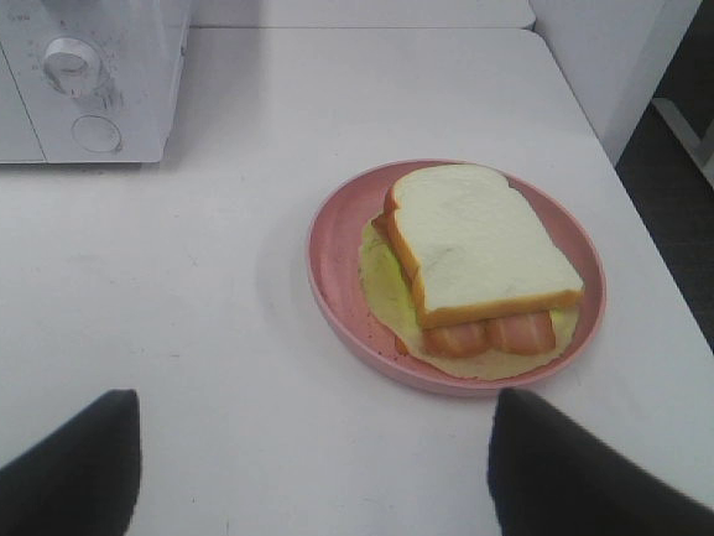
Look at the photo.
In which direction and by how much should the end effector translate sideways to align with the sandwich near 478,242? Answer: Just about 11.3 centimetres to the right.
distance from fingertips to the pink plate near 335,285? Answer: 31.6 centimetres in a straight line.
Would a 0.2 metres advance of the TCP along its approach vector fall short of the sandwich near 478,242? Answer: yep
